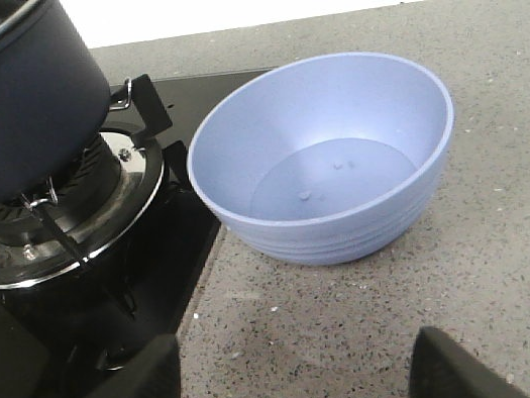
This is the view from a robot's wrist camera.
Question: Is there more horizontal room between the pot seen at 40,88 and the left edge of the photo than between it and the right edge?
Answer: no

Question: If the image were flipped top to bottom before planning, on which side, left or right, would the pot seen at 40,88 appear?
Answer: left

